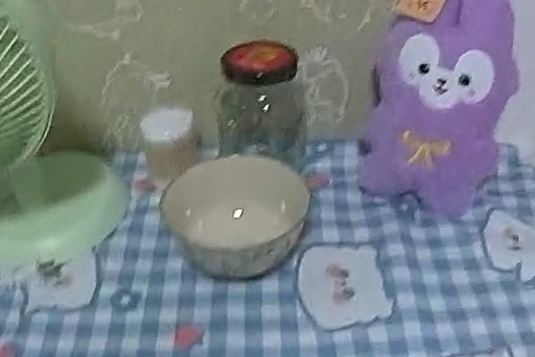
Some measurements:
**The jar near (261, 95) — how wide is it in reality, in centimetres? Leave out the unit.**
8.1

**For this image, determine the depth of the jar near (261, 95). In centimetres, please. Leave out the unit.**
52.0

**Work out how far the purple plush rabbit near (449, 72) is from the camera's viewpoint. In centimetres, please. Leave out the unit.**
51.3

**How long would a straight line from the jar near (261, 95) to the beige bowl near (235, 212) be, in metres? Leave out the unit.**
0.109

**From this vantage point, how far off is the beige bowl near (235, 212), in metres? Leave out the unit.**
0.531

